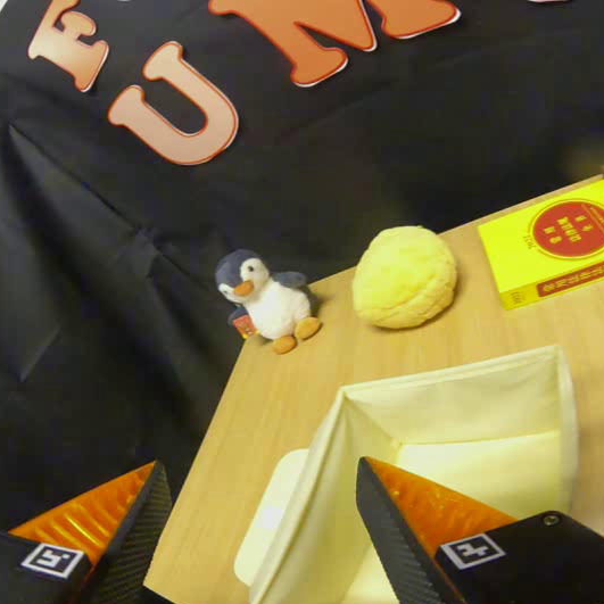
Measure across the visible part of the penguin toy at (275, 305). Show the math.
Physical span ≈ 23.0 cm
Opposite edges: (214, 274), (320, 329)
Apparent span = √((320 - 214)² + (329 - 274)²) = 119 px
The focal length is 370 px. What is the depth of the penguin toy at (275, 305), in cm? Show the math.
Distance from the camera = focal length · physical span / apparent span = 370 · 23.0 / 119 = 71.5 cm
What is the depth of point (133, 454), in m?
0.96
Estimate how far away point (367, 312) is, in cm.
54.7
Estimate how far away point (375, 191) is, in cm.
71.3
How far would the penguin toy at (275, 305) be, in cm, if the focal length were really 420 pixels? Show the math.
Distance from the camera = focal length · physical span / apparent span = 420 · 23.0 / 119 = 81.2 cm
